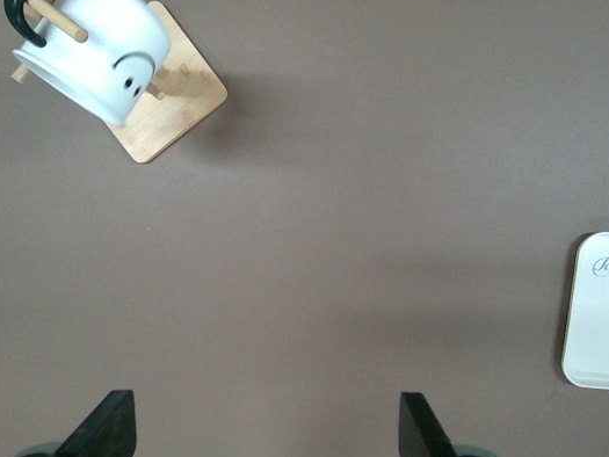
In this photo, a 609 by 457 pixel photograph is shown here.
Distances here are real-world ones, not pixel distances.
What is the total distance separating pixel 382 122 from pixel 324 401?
1.331 feet

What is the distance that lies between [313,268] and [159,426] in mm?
331

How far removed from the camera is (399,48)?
0.613m

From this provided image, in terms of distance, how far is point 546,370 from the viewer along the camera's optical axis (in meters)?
0.639

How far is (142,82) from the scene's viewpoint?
364 mm

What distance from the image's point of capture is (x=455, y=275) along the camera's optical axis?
24.88 inches

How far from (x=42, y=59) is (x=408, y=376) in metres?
0.574

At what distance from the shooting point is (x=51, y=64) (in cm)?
32.5

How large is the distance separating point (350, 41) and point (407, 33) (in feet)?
0.251

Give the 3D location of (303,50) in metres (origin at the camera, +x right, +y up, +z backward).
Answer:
(-0.002, 0.240, -0.615)

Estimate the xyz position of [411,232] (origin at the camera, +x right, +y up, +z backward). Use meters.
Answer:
(0.148, -0.006, -0.629)

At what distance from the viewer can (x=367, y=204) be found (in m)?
0.627

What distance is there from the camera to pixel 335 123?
62.1 cm

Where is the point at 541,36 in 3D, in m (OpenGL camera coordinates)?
(0.315, 0.255, -0.610)

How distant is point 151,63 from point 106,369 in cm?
47.6

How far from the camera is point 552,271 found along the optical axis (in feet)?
2.067

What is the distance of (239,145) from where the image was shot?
62.5 centimetres

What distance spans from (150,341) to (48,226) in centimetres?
22.1
